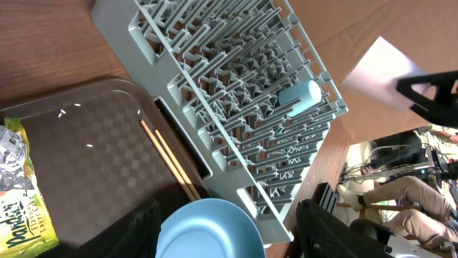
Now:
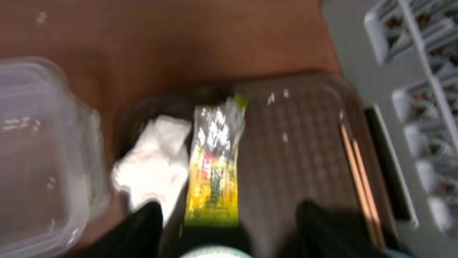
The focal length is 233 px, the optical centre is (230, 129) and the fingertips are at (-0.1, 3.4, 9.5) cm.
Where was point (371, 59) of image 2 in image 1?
[144, 62]
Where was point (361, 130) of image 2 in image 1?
[157, 118]
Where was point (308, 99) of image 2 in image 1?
[102, 104]
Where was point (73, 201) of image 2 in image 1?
out of view
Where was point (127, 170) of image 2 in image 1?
out of view
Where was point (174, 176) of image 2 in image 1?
out of view
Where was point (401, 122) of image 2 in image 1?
[178, 104]
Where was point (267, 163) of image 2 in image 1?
[76, 174]
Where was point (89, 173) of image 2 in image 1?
out of view
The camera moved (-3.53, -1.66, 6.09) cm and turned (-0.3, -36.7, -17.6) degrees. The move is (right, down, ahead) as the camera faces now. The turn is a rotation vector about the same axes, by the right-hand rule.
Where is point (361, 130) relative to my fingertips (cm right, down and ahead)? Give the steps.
Same point in image 1: (157, 118)
Lens distortion: small
Corrected for the turn = (157, 118) rotated by (0.3, 36.7, 17.6) degrees = (316, 118)
Shift in x = 316 - 361 = -45 px
Pixels from centre = 316 - 230 = 86 px
Depth = (focal length * move right - pixels from centre * move ahead) / shift = (233 * (-3.53) - 86 * 6.09) / (-45) = (-822.49 - 523.74) / (-45) = -1346.23 / (-45) = 29.9 cm
Right of the camera = (x - centre x) * depth / focal length = (361 - 230) * 29.9 / 233 = 16.8 cm
Down from the camera = (y - centre y) * depth / focal length = (130 - 129) * 29.9 / 233 = 0.1 cm
Offset = (right, down, depth) - fingertips = (16.8, 0.1, 29.9) - (-0.1, 3.4, 9.5) = (16.9, -3.3, 20.4) cm
Between the fingers? no
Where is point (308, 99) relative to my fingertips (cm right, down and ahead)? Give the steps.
Same point in image 1: (102, 104)
Lens distortion: small
Corrected for the turn = (102, 104) rotated by (0.3, 36.7, 17.6) degrees = (272, 94)
Shift in x = 272 - 308 = -36 px
Pixels from centre = 272 - 230 = 42 px
Depth = (focal length * move right - pixels from centre * move ahead) / shift = (233 * (-3.53) - 42 * 6.09) / (-36) = (-822.49 - 255.78) / (-36) = -1078.27 / (-36) = 30.0 cm
Right of the camera = (x - centre x) * depth / focal length = (308 - 230) * 30.0 / 233 = 10.0 cm
Down from the camera = (y - centre y) * depth / focal length = (99 - 129) * 30.0 / 233 = -3.9 cm
Offset = (right, down, depth) - fingertips = (10.0, -3.9, 30.0) - (-0.1, 3.4, 9.5) = (10.1, -7.3, 20.5) cm
Between the fingers? no
